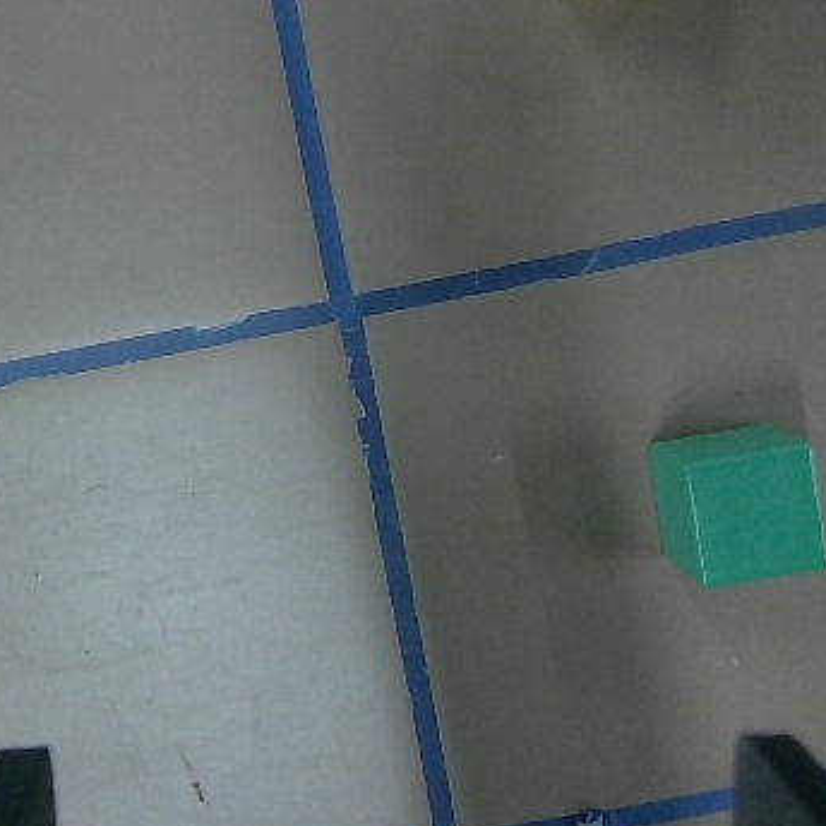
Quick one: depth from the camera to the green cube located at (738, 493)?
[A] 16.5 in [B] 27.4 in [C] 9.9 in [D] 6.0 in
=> A
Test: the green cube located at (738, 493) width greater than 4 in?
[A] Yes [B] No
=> B
